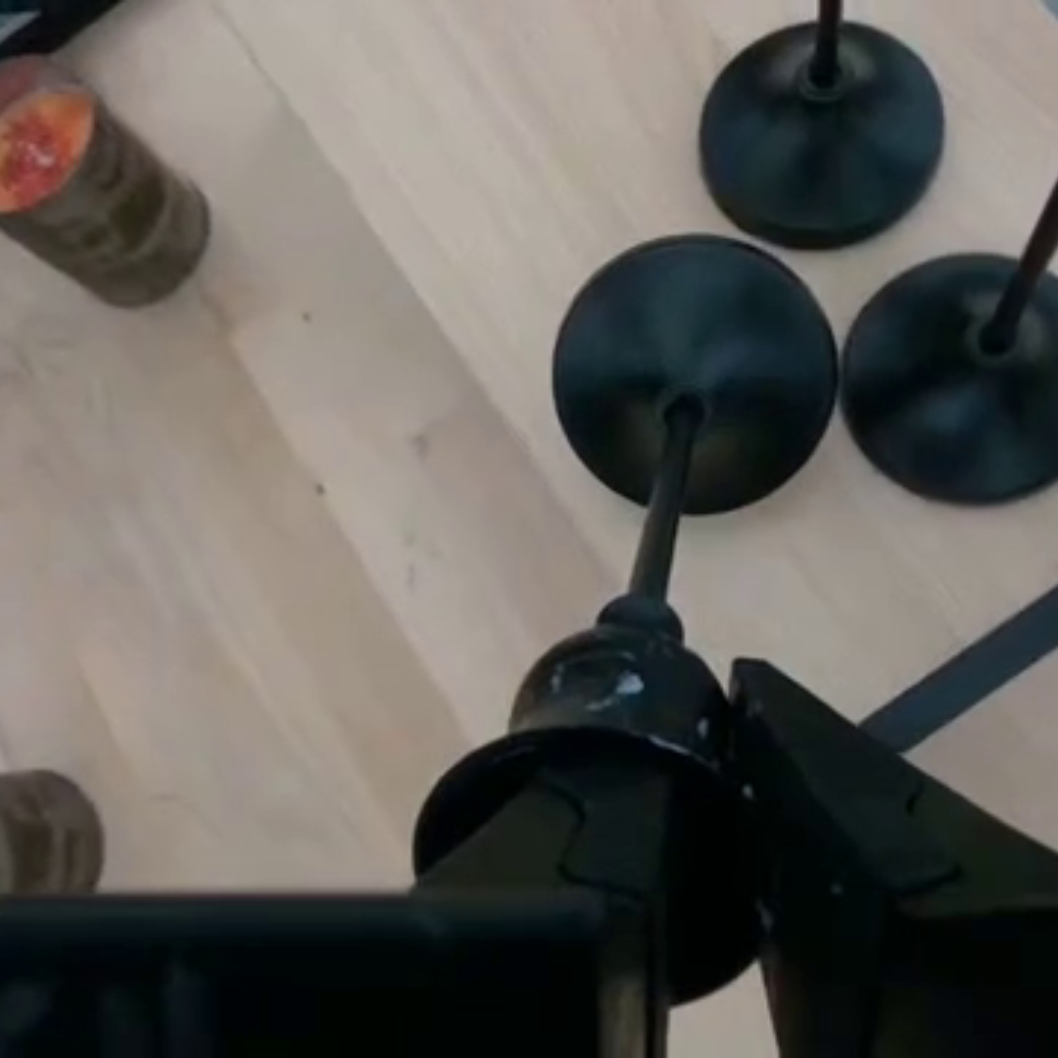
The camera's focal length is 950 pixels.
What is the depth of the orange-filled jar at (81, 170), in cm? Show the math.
Real size: about 6.8 cm
Edges: (30, 248), (116, 118)
Size in pixels = sqrt((116 - 30)^2 + (248 - 118)^2) = 156 px
Depth = focal length * real size / size in pixels = 950 * 6.8 / 156 = 41.4 cm
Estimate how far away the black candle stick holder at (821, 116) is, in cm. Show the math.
Real size: about 6.7 cm
Edges: (717, 204), (925, 65)
Size in pixels = sqrt((925 - 717)^2 + (204 - 65)^2) = 250 px
Depth = focal length * real size / size in pixels = 950 * 6.7 / 250 = 25.5 cm
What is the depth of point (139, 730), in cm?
43.0
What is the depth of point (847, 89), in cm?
24.8
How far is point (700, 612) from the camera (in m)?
0.25
